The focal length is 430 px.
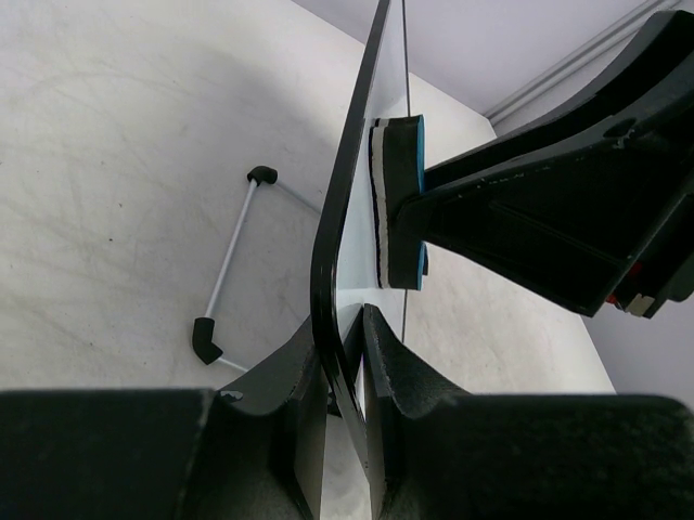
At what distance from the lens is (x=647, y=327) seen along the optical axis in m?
0.736

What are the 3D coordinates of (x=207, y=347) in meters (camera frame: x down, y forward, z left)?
(0.044, 0.231, 0.077)

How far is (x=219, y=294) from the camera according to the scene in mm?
255

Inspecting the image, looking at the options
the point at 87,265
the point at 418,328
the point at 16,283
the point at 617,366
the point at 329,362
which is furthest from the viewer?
the point at 617,366

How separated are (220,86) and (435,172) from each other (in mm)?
232

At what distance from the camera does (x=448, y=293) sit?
1.484 feet

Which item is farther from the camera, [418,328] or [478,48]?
[478,48]

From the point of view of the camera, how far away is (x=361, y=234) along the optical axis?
0.141 meters

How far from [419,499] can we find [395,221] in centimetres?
12.9

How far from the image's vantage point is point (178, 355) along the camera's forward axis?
8.72 inches

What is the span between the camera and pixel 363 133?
0.463 feet

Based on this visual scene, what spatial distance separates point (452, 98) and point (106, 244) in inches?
29.02

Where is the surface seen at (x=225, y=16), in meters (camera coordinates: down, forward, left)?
(-0.227, 0.383, 0.113)

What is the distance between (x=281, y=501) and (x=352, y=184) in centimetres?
8.4

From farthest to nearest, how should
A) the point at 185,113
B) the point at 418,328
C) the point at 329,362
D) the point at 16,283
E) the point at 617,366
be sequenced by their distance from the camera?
the point at 617,366 → the point at 418,328 → the point at 185,113 → the point at 16,283 → the point at 329,362

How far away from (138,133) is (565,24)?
2.492ft

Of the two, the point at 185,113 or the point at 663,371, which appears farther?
the point at 663,371

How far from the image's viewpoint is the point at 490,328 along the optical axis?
48.0 cm

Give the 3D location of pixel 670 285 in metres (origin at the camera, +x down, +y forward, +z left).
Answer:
(0.006, 0.144, -0.110)

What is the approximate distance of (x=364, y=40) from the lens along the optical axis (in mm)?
587

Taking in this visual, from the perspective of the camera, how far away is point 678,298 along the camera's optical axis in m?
0.147

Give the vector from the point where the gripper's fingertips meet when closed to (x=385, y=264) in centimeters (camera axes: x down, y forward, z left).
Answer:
(-1.8, 3.6, -1.7)

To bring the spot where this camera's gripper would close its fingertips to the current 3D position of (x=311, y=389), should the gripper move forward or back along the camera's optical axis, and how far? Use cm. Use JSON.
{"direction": "back", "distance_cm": 6.7}

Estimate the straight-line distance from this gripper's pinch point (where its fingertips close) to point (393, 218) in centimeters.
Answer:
4.7

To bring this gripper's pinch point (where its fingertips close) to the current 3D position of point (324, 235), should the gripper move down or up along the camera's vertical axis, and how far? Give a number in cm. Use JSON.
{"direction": "up", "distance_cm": 2.5}

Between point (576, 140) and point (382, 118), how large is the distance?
0.074m

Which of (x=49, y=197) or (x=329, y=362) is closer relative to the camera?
(x=329, y=362)
